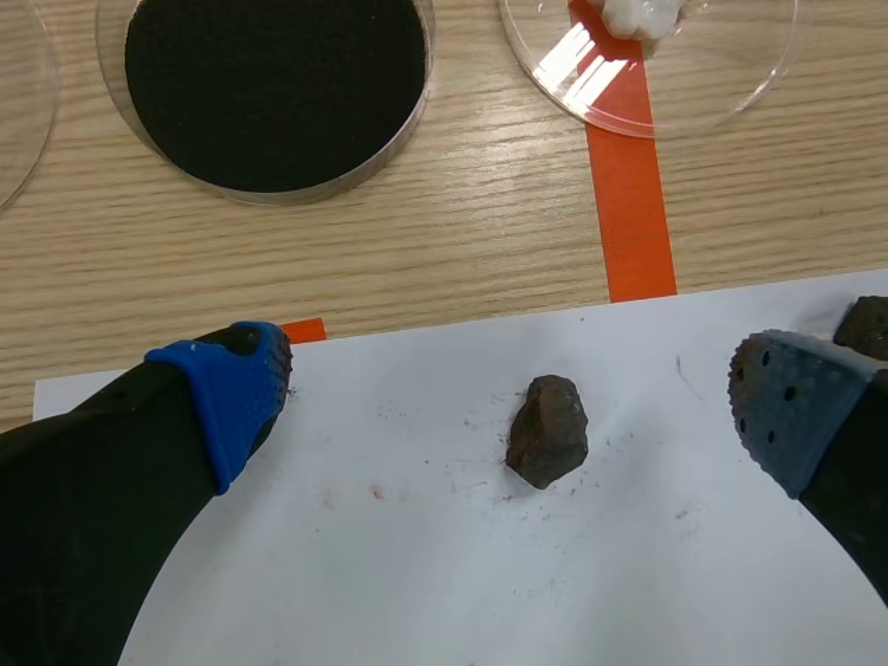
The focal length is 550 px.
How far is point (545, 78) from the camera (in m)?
0.16
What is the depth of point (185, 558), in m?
0.15
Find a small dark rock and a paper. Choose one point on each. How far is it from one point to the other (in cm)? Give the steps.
Small dark rock: at (545, 432), depth ~ 13.5 cm
Paper: at (415, 557), depth ~ 15.3 cm
Difference across the image ~ 5.1 cm
Depth difference = 15.3 - 13.5 = 1.8 cm
Distance = sqrt(difference across the image**2 + depth difference**2) = sqrt(5.1**2 + 1.8**2) = 5.4 cm
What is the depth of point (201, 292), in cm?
15.3
